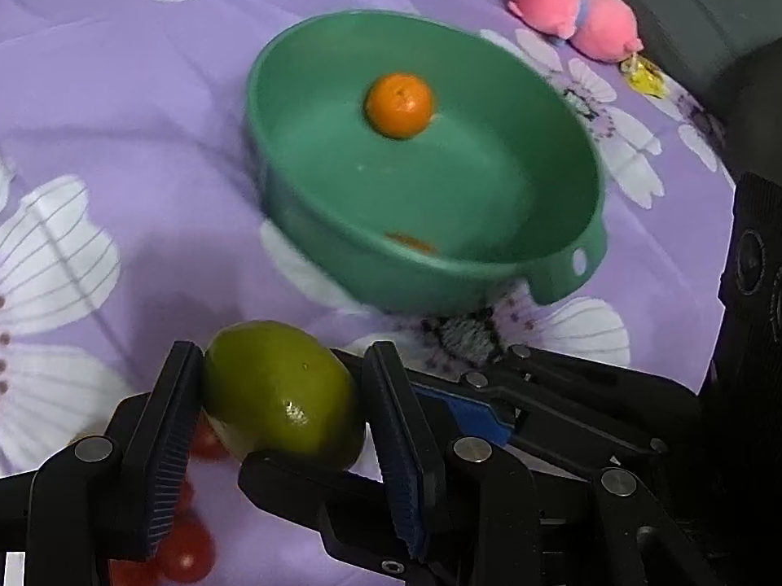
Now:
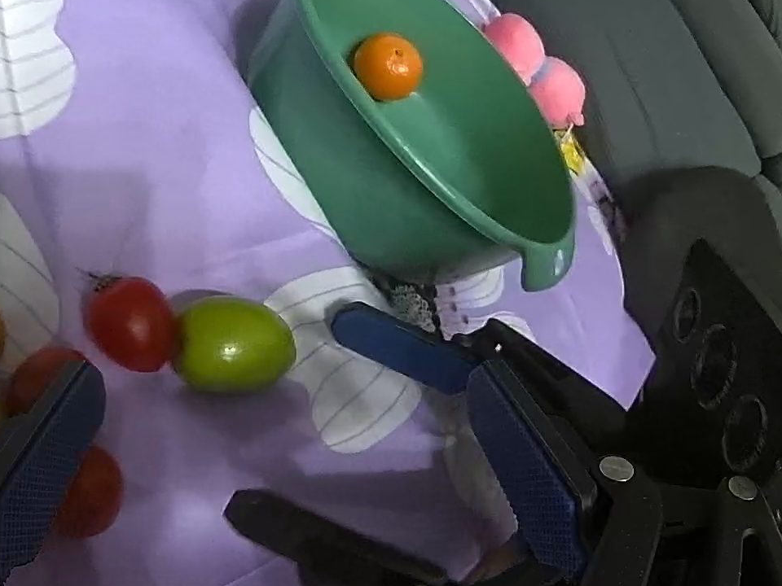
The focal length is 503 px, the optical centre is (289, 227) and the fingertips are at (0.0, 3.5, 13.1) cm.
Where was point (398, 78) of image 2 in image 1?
[409, 115]
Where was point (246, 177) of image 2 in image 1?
[271, 284]
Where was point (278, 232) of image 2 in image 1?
[309, 319]
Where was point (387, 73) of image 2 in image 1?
[397, 115]
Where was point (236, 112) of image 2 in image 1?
[250, 233]
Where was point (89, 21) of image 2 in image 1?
[114, 196]
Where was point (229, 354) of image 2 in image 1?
[292, 410]
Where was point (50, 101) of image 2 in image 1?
[106, 277]
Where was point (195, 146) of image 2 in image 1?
[224, 271]
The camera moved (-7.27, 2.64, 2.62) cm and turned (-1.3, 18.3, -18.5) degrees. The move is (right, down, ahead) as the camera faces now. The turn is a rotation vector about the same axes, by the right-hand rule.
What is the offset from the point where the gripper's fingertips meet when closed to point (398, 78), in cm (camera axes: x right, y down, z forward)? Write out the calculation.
In image 1: (409, 115)
Lens distortion: small
With the camera's turn undone = (409, 115) rotated by (1.3, -18.3, 18.5) degrees = (279, 124)
Parallax in x = 279 - 398 = -119 px
Pixels from centre = 279 - 289 = -10 px
Depth = (focal length * move right - pixels from centre * move ahead) / parallax = (503 * (-7.27) - (-10) * 2.62) / (-119) = (-3656.81 - (-26.2)) / (-119) = -3630.61 / (-119) = 30.5 cm
Right of the camera ~ 7.0 cm
Down from the camera ~ -9.5 cm
From the fingertips = (right, down, depth) - fingertips = (7.0, -9.5, 30.5) - (0.0, 3.5, 13.1) = (7.0, -13.0, 17.4) cm
Would closing now pinch that exact spot? no
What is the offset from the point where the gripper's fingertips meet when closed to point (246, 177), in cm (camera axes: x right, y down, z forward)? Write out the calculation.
In image 1: (271, 284)
Lens distortion: small
With the camera's turn undone = (271, 284) rotated by (1.3, -18.3, 18.5) degrees = (88, 240)
Parallax in x = 88 - 246 = -158 px
Pixels from centre = 88 - 289 = -201 px
Depth = (focal length * move right - pixels from centre * move ahead) / parallax = (503 * (-7.27) - (-201) * 2.62) / (-158) = (-3656.81 - (-526.62)) / (-158) = -3130.19 / (-158) = 19.8 cm
Right of the camera = (x - centre x) * depth / focal length = (246 - 289) * 19.8 / 503 = -1.7 cm
Down from the camera = (y - centre y) * depth / focal length = (177 - 227) * 19.8 / 503 = -2.0 cm
From the fingertips = (right, down, depth) - fingertips = (-1.7, -2.0, 19.8) - (0.0, 3.5, 13.1) = (-1.7, -5.5, 6.7) cm
Would closing now pinch that exact spot? no
